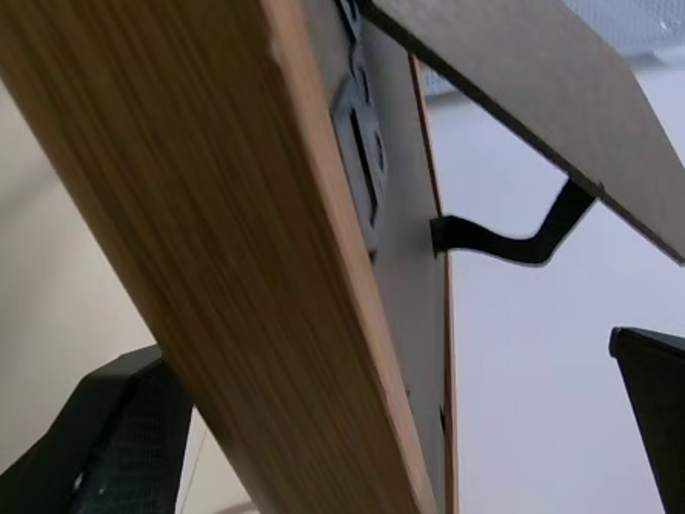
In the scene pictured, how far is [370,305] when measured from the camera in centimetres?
6.6

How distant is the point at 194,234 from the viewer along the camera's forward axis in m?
0.061

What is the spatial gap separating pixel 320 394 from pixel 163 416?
0.024 metres

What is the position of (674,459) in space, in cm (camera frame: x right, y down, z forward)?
(4.7, 2.8, 8.2)

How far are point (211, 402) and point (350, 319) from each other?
0.021m

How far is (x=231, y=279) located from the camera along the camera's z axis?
0.205 ft

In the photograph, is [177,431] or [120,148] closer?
[120,148]

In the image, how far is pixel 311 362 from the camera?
0.066 m

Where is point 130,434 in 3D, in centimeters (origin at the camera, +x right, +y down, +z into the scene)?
(-2.4, 2.1, 6.9)

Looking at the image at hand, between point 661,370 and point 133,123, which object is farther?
point 661,370

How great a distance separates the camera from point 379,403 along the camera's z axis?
0.226ft

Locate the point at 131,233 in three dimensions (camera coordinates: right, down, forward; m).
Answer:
(-0.021, -0.002, 0.062)

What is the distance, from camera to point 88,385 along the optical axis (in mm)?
75

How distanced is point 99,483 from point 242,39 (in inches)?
1.82

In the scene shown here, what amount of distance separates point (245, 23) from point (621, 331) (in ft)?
0.270

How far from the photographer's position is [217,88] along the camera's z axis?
55 millimetres

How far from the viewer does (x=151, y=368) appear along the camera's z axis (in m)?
0.078

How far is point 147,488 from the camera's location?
7.2 cm

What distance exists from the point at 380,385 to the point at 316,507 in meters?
0.023
